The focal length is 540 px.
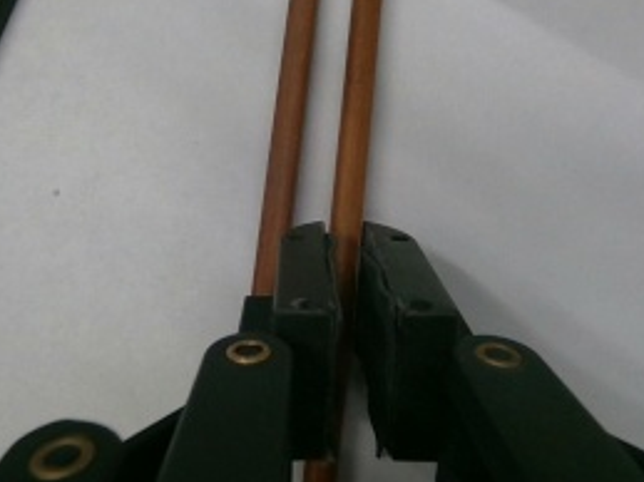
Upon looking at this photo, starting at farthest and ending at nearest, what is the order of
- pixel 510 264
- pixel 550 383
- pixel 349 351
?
1. pixel 510 264
2. pixel 349 351
3. pixel 550 383

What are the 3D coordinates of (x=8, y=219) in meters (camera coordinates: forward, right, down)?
(0.116, -0.070, -0.005)

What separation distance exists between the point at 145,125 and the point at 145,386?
0.192 ft

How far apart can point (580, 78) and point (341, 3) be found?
0.059 m

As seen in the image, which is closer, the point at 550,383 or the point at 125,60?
the point at 550,383

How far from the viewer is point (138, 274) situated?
0.367 feet

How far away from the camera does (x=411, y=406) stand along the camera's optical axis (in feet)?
0.241

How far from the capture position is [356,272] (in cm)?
9.3

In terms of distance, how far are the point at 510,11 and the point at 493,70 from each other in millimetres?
18

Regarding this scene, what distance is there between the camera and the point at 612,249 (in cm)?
11.3

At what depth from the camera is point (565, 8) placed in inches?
5.23

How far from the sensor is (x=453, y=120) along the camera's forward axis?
122 mm

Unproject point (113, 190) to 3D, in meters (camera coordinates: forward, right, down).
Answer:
(0.118, -0.047, -0.011)

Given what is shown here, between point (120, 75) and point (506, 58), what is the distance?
0.301 feet

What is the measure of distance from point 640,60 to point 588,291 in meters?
0.059

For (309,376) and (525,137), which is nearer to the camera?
(309,376)

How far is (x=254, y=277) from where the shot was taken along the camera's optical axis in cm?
10.4

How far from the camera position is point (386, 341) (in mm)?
75

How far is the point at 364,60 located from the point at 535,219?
0.168ft

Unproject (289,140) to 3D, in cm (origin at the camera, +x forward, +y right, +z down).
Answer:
(10.1, -0.6, -1.9)

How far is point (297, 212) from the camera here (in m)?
0.100

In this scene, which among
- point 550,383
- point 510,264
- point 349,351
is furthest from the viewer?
point 510,264

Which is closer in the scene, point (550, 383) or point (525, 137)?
point (550, 383)
